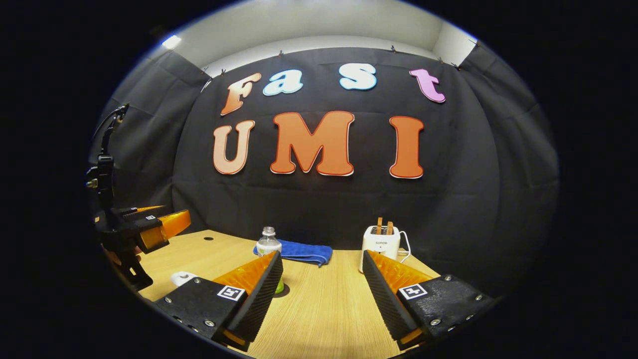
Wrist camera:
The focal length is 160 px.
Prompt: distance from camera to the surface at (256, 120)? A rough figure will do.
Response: 0.76 m

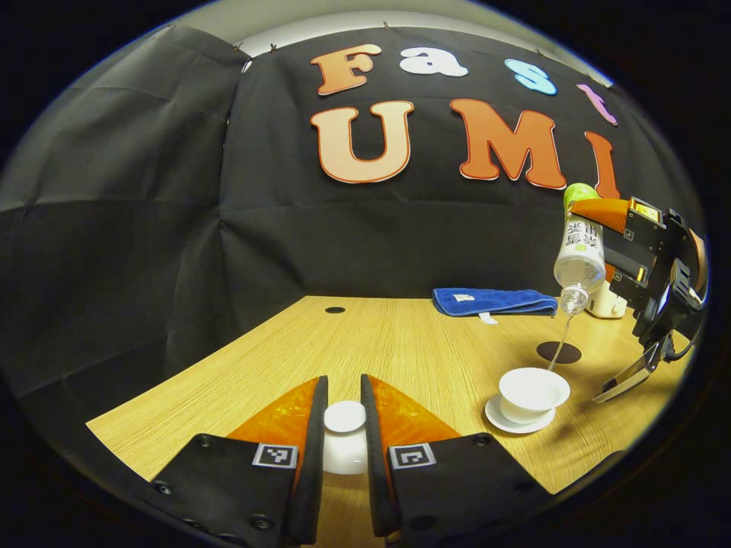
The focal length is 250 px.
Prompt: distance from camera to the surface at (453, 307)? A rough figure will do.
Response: 0.64 m

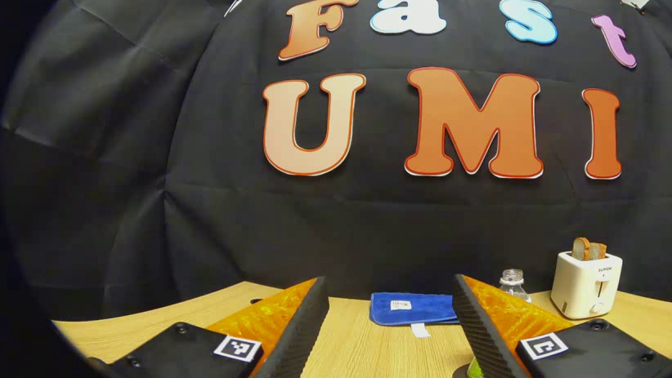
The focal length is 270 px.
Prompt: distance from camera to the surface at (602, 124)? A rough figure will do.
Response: 0.42 m

